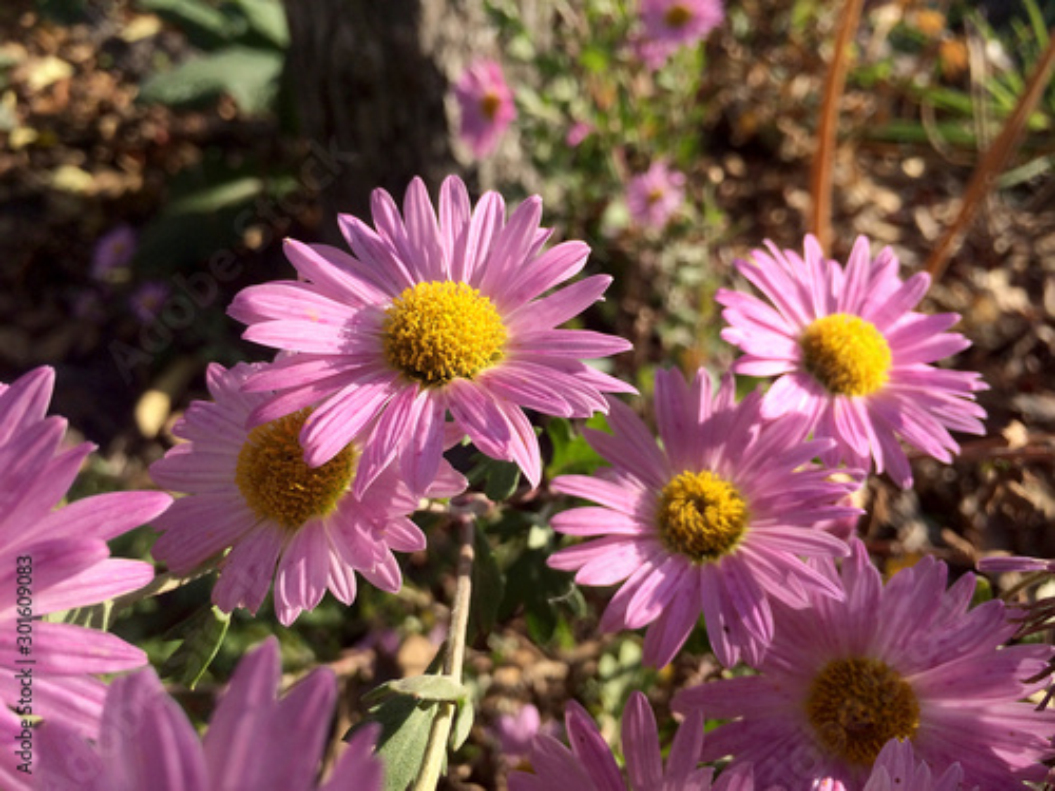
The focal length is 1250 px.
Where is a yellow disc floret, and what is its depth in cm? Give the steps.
Location: (290, 475)
Edges: (241, 452), (340, 496)
Size in the image = √((340 - 241)² + (496 - 452)²) = 108 px
Physical size ≈ 1.6 cm
Distance = focal length · physical size / size in the image = 1250 · 1.6 / 108 = 18.5 cm
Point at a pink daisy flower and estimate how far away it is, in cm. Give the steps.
Location: (429, 334)
Edges: (247, 338), (619, 338)
Size in the image = 619 - 247 = 372 px
Physical size ≈ 5.5 cm
Distance = focal length · physical size / size in the image = 1250 · 5.5 / 372 = 18.5 cm
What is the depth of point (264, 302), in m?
0.177
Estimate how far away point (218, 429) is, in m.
0.190
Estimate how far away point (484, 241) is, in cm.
19.0
